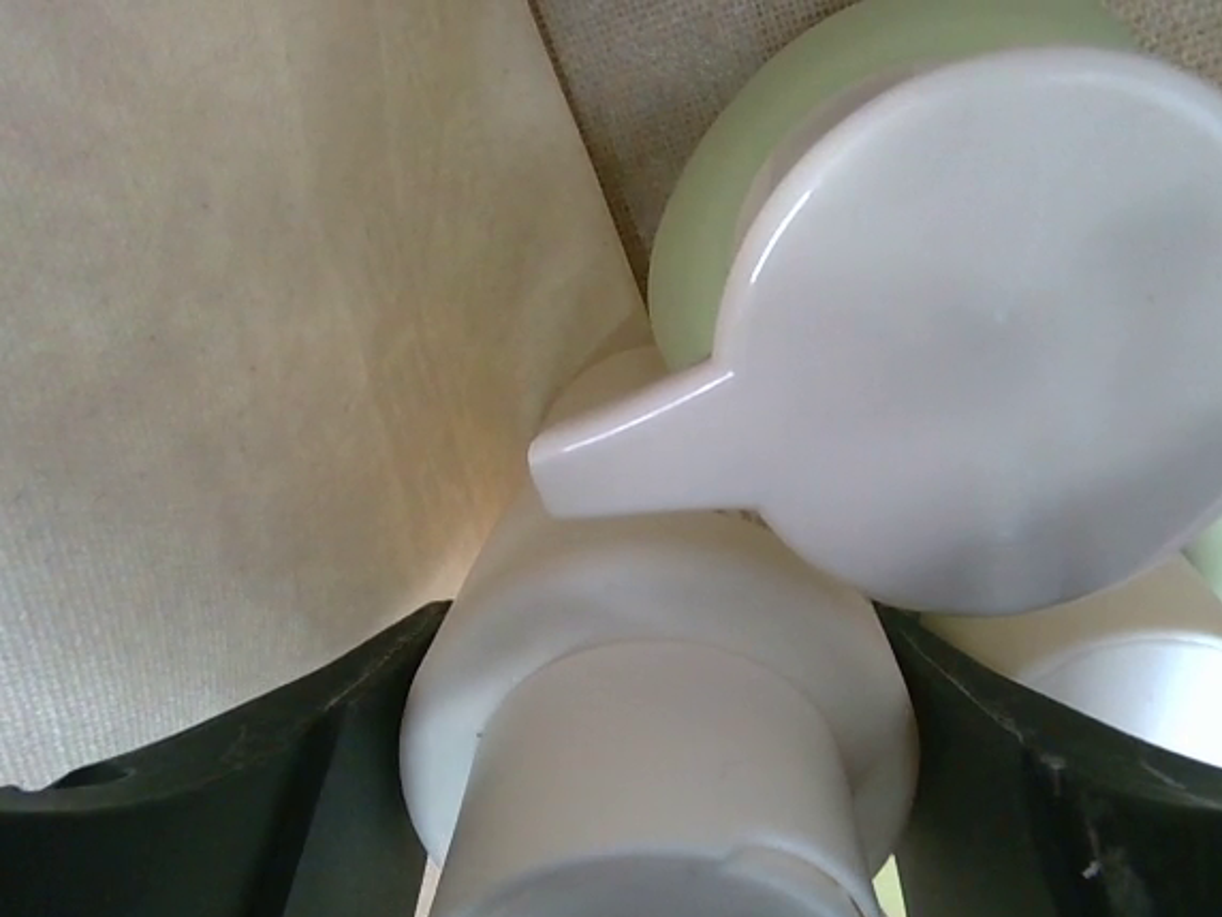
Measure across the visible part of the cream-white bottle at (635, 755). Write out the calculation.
Actual size ≈ 6.7 cm
Endpoints: (402, 755), (915, 755)
Size in the image = 915 - 402 = 513 px
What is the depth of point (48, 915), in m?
0.055
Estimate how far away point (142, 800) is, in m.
0.065
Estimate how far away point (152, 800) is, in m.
0.065
